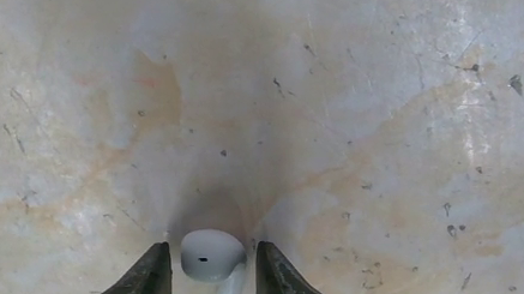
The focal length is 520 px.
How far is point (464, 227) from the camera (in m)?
0.14
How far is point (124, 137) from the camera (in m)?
0.14
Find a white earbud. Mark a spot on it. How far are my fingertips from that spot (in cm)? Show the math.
Where the fingertips would meet: pixel (214, 251), depth ≈ 14.9 cm
White earbud: pixel (211, 249), depth ≈ 14.6 cm
Forward = object depth - fingertip depth = 14.6 - 14.9 = -0.3 cm
Right of the fingertips ≈ -0.1 cm
Down from the fingertips ≈ -0.1 cm
Total distance = sqrt(forward^2 + right^2 + down^2) = sqrt((-0.3)^2 + (-0.1)^2 + (-0.1)^2) = 0.3 cm
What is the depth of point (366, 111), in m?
0.13
